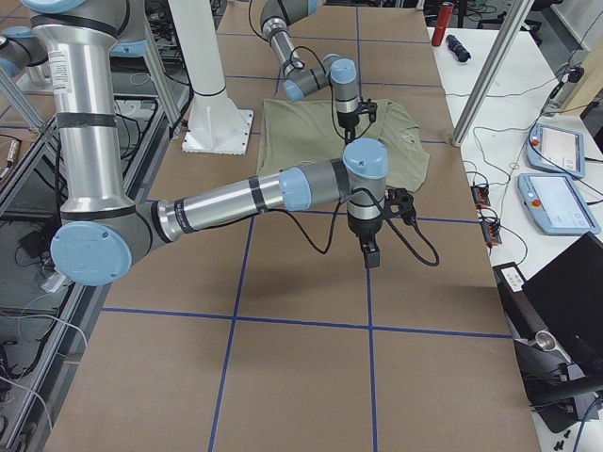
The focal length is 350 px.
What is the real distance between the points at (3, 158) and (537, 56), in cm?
277.9
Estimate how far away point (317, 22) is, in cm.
205.8
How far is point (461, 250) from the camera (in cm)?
115.7
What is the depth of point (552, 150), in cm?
188.0
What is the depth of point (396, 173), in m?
1.345
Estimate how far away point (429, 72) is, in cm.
176.9
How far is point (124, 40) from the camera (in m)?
0.647
